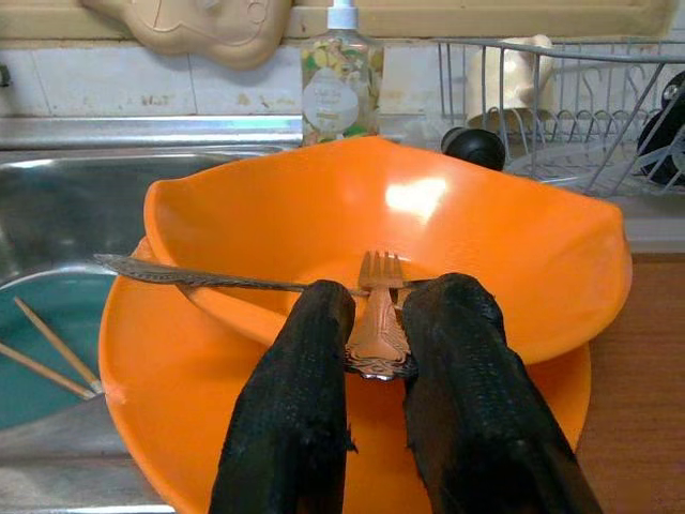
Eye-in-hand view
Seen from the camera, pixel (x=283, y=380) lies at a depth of 2.6 inches.
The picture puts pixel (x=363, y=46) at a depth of 15.3 inches.
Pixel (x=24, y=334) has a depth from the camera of 13.7 inches.
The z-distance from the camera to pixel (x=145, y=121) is 20.8 inches.
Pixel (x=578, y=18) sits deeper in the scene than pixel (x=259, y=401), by 17.3 inches.
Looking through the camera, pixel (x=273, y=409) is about 2.4 inches away.
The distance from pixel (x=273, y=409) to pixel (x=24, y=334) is 15.0 inches.
